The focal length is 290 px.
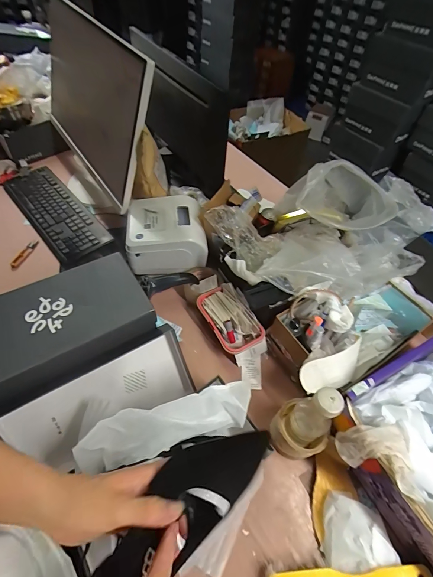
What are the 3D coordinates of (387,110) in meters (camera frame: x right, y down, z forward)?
(0.408, -0.425, 0.696)

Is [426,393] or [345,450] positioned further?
[426,393]

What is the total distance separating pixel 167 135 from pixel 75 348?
71.7cm

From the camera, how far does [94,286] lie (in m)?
0.518

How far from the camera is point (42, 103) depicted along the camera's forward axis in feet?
3.118

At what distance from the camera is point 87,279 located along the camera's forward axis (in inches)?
20.75

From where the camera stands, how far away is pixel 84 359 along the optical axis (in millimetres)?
489

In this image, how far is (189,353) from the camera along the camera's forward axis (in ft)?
2.167

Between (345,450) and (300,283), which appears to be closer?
(345,450)

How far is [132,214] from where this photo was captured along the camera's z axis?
28.78 inches

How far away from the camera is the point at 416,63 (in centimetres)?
61.0

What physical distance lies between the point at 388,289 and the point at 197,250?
45.3cm

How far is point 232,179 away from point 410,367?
0.760m

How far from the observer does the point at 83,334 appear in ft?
1.525

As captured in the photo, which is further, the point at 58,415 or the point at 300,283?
the point at 300,283

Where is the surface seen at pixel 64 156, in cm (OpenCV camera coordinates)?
(-51.6, -44.9, 99.3)

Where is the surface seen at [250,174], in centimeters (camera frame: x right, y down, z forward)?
(12.0, -40.1, 102.2)

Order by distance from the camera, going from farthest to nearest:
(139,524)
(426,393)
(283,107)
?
(283,107)
(426,393)
(139,524)

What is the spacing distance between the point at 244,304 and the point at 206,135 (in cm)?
53.1

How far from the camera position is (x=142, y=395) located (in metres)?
0.561

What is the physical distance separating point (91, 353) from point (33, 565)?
0.852 ft

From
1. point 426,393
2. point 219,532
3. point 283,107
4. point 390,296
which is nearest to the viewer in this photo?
point 219,532

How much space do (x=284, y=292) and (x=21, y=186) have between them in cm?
82.6
